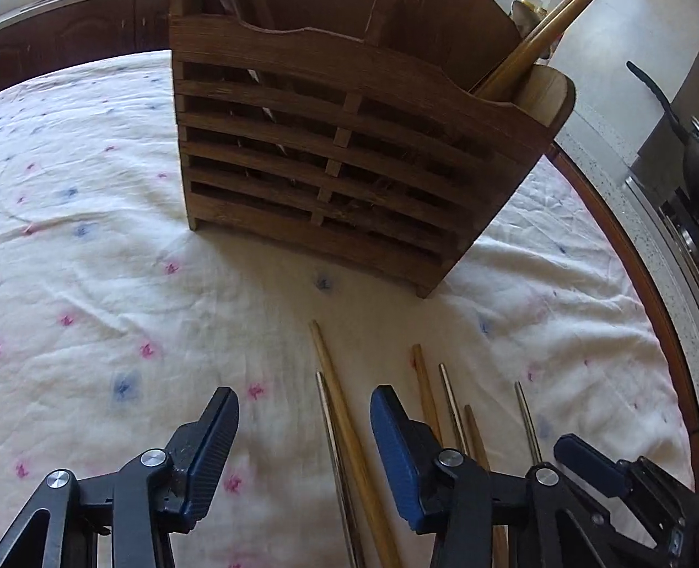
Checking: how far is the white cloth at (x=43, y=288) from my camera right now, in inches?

~4.8 inches

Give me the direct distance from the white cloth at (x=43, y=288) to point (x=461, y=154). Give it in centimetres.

~20.3 centimetres

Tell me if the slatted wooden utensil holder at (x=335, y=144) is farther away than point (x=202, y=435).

yes

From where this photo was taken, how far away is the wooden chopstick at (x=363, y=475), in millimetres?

~124 millimetres

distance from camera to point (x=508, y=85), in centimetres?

~12.3 centimetres

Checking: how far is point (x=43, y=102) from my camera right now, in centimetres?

~20.6 centimetres

